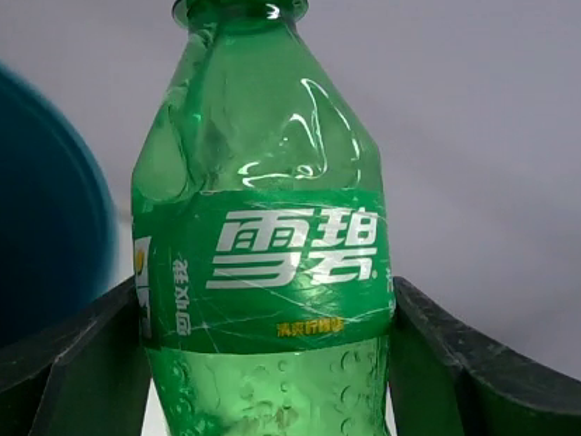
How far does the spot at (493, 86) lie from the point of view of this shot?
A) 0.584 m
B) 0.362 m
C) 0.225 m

A

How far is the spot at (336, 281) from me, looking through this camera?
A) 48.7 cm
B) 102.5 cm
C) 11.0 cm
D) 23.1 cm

C

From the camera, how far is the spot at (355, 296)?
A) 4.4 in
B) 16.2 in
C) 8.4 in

A

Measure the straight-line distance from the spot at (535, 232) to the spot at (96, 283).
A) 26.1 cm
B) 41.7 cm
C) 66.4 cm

C

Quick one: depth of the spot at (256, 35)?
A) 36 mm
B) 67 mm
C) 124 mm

C

